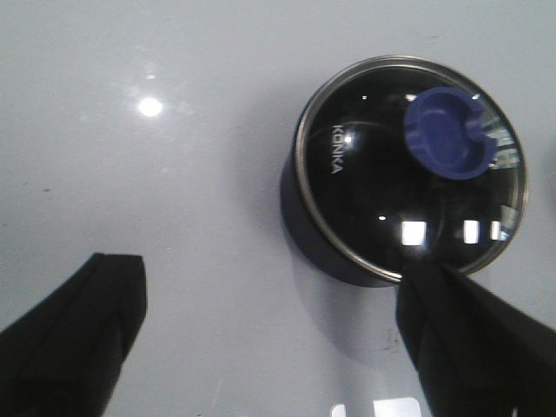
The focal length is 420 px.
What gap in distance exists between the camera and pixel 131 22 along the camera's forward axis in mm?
411

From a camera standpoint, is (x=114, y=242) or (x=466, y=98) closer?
(x=466, y=98)

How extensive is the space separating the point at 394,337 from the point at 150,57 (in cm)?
33.2

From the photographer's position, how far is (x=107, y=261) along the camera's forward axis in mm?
104

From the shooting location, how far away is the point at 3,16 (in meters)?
0.390

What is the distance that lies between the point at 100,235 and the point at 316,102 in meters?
0.202

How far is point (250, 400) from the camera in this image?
0.328 meters

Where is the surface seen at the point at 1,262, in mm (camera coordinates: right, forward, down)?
(-211, 327, 56)

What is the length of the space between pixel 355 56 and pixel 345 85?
13.7 centimetres

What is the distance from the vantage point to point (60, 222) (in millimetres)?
343

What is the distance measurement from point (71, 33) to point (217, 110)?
0.496 feet

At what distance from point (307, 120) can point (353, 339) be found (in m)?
0.185

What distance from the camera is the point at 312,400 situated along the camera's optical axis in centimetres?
33.5

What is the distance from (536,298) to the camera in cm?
39.3

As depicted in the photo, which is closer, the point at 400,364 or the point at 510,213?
the point at 510,213

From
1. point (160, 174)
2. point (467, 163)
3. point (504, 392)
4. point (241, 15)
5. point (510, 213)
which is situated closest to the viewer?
point (504, 392)

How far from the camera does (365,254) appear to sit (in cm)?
28.5

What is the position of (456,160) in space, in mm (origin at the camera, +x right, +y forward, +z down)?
(108, 261, -18)

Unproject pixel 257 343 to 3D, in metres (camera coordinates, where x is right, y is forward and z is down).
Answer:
(-0.017, 0.341, 0.123)

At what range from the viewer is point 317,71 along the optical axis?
0.428 m

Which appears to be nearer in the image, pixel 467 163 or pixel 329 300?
pixel 467 163

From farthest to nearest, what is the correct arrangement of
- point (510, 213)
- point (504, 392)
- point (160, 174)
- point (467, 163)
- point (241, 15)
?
1. point (241, 15)
2. point (160, 174)
3. point (510, 213)
4. point (467, 163)
5. point (504, 392)

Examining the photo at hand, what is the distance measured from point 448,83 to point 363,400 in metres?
0.259
